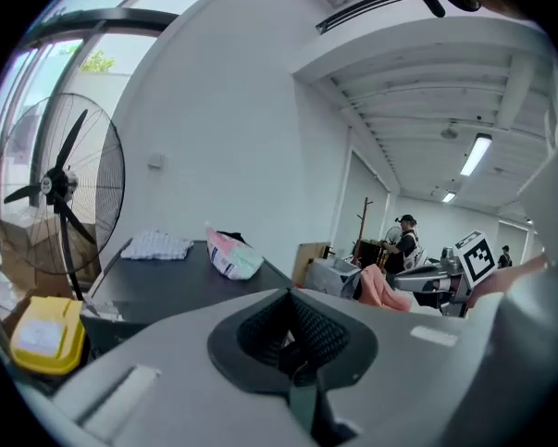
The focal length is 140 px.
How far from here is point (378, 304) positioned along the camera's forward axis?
102.4 centimetres

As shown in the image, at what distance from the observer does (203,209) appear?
34.82 inches

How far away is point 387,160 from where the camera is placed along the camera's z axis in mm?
2610

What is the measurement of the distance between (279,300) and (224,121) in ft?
3.631

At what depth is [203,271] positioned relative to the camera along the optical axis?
1.348ft

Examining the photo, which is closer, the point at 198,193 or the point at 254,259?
the point at 254,259

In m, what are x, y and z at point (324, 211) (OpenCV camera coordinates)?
(0.557, -0.149, 1.653)

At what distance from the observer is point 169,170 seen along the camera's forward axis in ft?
2.332

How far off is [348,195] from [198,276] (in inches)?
96.86

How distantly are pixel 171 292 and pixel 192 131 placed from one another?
915mm

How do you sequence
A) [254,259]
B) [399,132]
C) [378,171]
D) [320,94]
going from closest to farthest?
1. [254,259]
2. [320,94]
3. [399,132]
4. [378,171]

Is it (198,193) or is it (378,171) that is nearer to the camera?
(198,193)

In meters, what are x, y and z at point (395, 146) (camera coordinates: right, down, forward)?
(2.217, -1.489, 1.956)

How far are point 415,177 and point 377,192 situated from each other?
1.261m

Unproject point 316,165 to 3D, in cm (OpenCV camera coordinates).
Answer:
(39.2, -62.8, 139.4)

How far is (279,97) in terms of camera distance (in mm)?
958

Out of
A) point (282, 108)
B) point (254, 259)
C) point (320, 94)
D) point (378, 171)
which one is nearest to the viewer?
point (254, 259)

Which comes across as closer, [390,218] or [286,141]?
[286,141]

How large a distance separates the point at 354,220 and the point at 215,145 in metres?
2.690

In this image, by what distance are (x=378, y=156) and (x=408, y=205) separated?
266.5 centimetres

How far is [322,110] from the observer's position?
1.266 meters

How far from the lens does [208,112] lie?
731mm

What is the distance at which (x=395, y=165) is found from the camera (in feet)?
8.745
